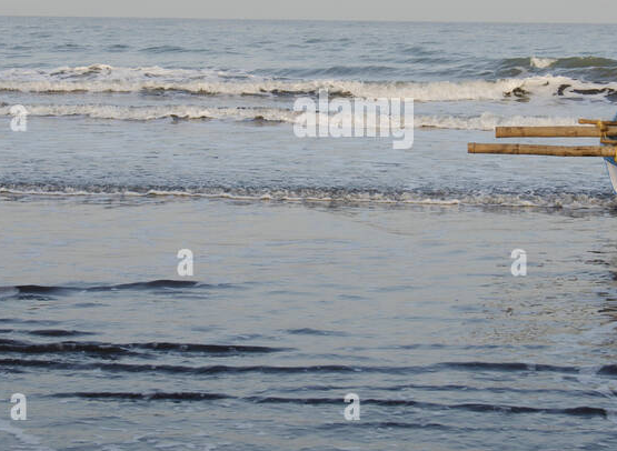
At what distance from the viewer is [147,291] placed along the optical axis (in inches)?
374

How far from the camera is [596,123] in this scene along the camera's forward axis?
12.2m

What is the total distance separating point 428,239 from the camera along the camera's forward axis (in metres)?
12.4

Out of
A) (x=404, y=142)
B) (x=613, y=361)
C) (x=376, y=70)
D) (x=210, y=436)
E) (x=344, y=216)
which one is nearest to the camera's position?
(x=210, y=436)

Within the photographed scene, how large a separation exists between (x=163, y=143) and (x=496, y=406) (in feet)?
51.7

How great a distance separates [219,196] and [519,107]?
18326 millimetres

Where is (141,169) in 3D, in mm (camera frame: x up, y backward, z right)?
(844, -17978, -2489)

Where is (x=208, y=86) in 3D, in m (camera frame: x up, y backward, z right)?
(4.09, -35.05, -2.93)

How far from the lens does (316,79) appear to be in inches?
1595

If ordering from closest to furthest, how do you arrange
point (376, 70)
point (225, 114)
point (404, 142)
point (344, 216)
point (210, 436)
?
point (210, 436)
point (344, 216)
point (404, 142)
point (225, 114)
point (376, 70)

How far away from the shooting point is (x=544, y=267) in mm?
11056

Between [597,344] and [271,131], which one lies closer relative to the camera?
[597,344]

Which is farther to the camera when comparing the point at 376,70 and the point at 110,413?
the point at 376,70

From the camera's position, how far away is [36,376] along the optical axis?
23.3ft

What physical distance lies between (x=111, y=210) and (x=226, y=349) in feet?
22.1

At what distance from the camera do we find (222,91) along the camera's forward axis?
34.7 metres

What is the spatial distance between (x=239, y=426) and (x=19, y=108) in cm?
2323

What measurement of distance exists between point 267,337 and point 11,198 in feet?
26.0

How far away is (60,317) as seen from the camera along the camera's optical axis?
8.61m

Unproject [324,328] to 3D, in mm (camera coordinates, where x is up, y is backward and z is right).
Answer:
(-709, -8316, 110)

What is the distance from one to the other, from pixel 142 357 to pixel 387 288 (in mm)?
2814

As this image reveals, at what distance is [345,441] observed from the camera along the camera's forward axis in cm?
589

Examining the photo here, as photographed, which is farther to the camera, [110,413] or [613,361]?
[613,361]
